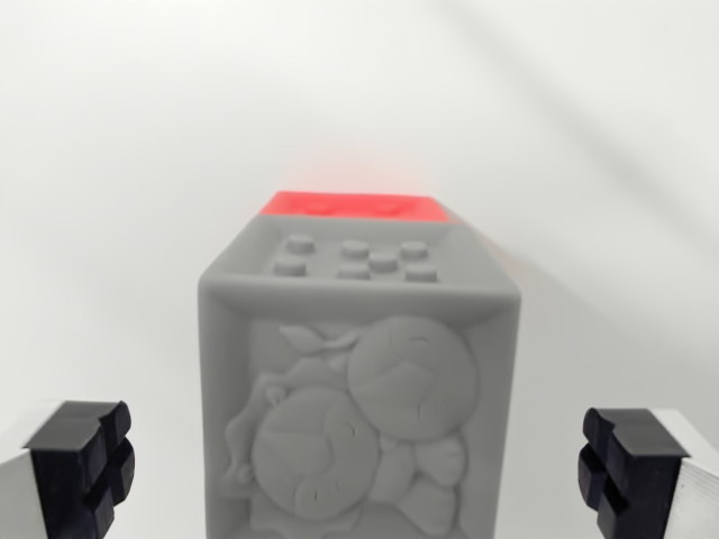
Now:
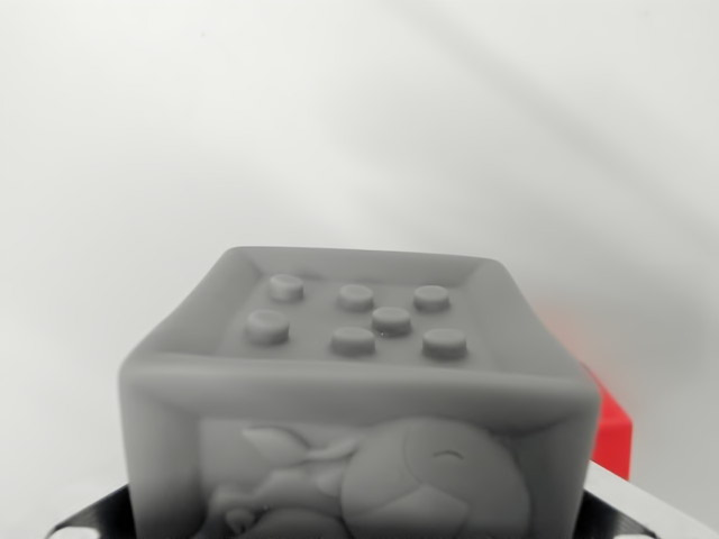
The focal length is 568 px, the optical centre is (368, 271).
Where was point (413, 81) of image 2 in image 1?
out of view
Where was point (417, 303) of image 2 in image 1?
moved
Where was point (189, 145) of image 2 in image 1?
out of view
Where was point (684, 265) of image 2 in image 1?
[576, 59]
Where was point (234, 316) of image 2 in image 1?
moved
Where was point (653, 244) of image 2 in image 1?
[534, 21]
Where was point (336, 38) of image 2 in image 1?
out of view
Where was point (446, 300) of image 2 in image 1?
moved
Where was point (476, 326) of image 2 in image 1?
moved
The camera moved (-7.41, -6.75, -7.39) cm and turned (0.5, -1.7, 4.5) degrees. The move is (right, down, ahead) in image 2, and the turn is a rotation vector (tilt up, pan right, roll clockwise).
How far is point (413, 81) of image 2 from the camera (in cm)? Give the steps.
Match in image 1: out of view, so can't triangulate
Estimated depth ≈ 22.9 cm
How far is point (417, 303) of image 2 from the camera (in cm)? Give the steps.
Match in image 1: it moved, so can't triangulate
Estimated depth ≈ 9.1 cm
